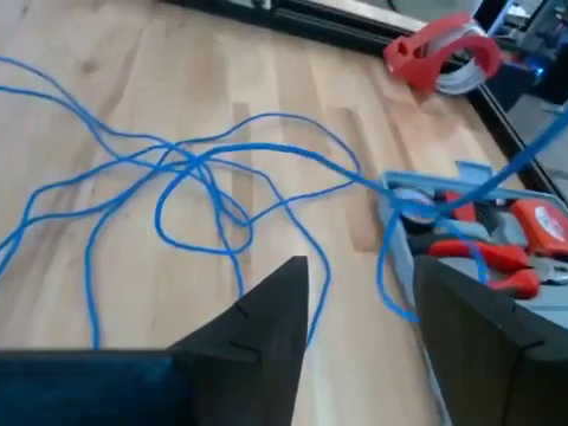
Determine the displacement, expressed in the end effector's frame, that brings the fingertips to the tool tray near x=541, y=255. Right 17.1 cm, down 9.2 cm, forward 18.9 cm.
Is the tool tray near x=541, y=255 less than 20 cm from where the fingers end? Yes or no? No.
